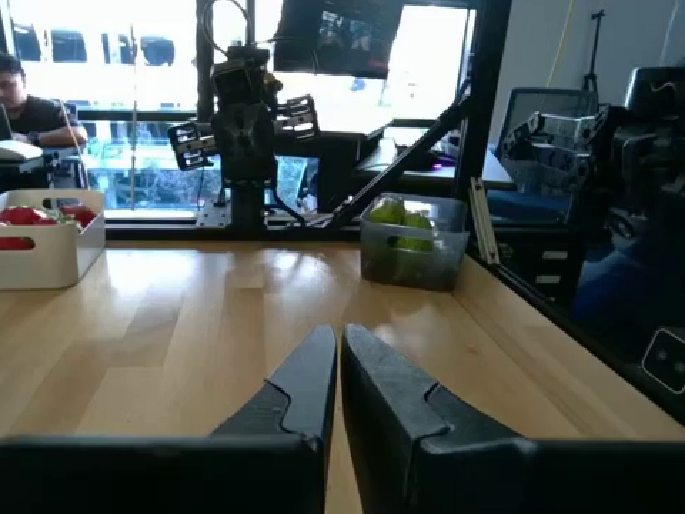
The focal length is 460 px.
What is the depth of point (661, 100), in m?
0.54
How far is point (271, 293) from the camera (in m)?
0.58
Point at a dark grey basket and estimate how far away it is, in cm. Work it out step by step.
Location: (425, 270)
Endpoints: (361, 236), (464, 247)
Size in pixels = sqrt((464 - 361)^2 + (247 - 236)^2) = 104 px
True size: about 13.0 cm
Depth = focal length * true size / size in pixels = 460 * 13.0 / 104 = 57.5 cm
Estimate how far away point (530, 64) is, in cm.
327.5
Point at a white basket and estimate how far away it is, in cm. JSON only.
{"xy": [47, 266], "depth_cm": 55.6}
